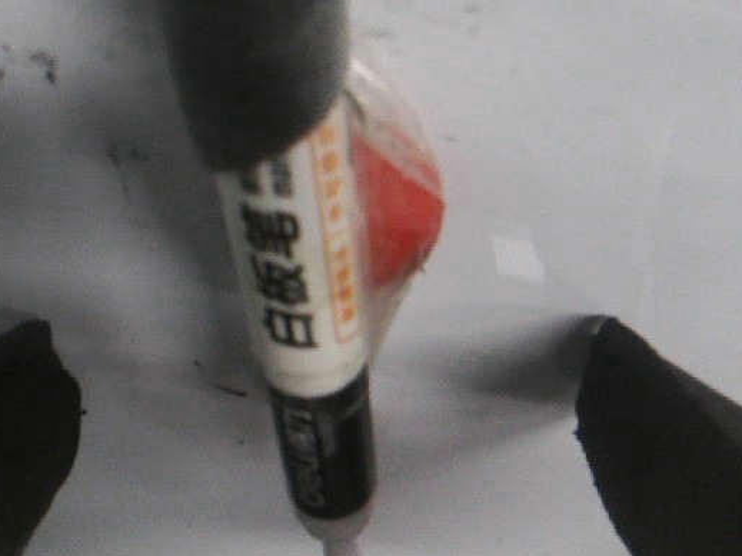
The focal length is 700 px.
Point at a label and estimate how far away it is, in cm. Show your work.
Pixel: (323, 430)
Edge pixels: (281, 455), (372, 440)
Apparent size = sqrt((372 - 281)^2 + (455 - 440)^2) = 92 px
True size: about 1.3 cm
Distance from the camera = focal length * true size / apparent size = 700 * 1.3 / 92 = 9.9 cm
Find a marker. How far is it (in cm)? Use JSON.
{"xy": [292, 212], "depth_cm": 7.6}
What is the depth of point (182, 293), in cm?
12.0
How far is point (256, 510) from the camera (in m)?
0.162
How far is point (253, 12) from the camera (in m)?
0.063
